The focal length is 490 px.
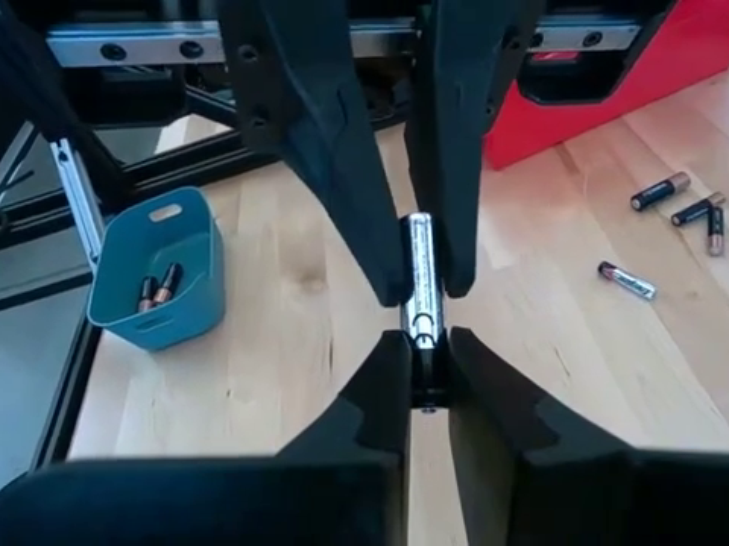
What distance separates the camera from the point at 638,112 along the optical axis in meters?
0.473

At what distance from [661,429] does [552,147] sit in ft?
0.940

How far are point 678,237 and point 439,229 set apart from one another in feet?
1.123

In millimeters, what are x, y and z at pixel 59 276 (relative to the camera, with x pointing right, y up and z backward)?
(-1258, -16, -2072)

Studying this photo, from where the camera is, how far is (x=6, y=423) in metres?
1.656

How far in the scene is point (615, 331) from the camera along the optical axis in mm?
338

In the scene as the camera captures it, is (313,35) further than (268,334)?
No

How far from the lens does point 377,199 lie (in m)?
0.110

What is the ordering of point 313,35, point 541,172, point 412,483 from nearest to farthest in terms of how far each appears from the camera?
point 313,35, point 412,483, point 541,172

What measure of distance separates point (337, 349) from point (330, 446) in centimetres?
34.0

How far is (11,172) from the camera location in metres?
2.830

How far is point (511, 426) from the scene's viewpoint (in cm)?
6.6

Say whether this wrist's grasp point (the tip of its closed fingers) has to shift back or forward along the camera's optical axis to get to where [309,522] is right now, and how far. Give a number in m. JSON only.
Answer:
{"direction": "back", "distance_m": 0.073}

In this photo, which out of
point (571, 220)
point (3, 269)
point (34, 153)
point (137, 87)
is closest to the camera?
point (137, 87)

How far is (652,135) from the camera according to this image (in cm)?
44.8

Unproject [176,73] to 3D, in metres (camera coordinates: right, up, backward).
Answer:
(-0.058, 0.062, -0.153)

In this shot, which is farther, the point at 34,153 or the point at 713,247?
the point at 34,153

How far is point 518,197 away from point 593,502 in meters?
0.427

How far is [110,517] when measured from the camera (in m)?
0.036

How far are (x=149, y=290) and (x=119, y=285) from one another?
2.8 cm

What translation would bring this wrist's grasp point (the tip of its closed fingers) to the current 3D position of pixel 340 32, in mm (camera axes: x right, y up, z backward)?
(-20, 74, -5)

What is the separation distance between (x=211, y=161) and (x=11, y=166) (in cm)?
293.9

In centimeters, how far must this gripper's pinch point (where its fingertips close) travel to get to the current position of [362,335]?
29.3

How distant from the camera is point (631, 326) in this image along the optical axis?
1.105 feet

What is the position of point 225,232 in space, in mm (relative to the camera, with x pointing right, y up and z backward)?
(-149, 43, -537)

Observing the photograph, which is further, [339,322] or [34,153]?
[34,153]

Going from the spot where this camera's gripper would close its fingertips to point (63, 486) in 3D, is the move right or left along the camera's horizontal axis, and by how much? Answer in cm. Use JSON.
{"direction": "left", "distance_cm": 3.6}
